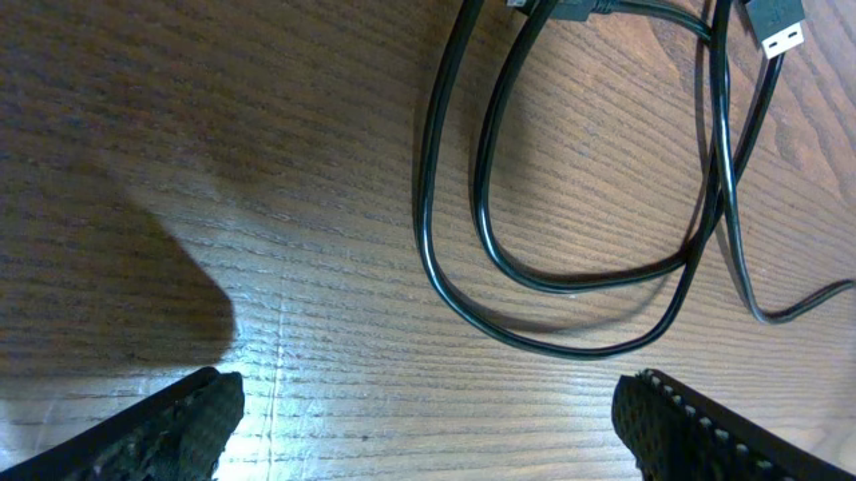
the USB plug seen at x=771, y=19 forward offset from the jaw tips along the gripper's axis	112mm
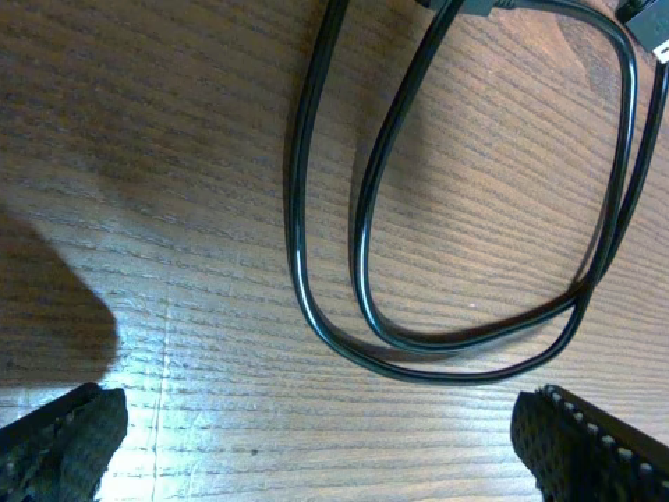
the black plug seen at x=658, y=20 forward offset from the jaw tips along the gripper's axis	101mm
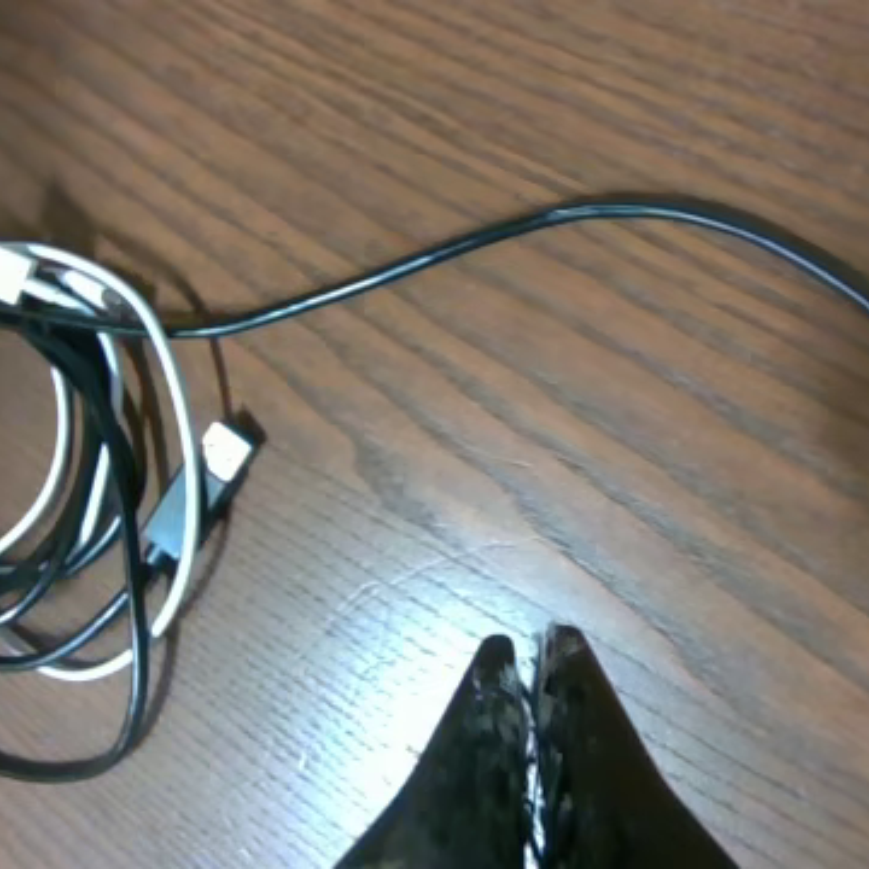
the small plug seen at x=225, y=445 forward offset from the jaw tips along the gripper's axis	117mm
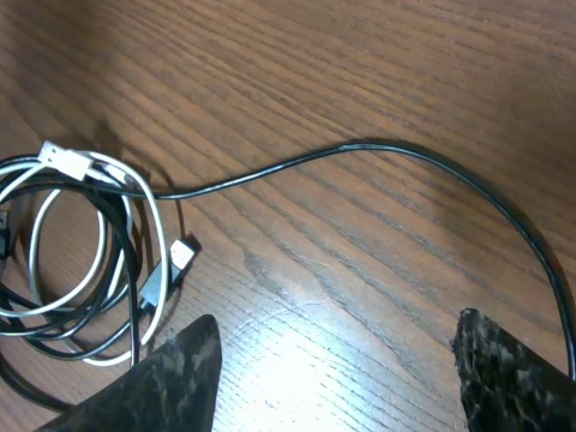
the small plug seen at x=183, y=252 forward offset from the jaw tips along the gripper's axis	115mm
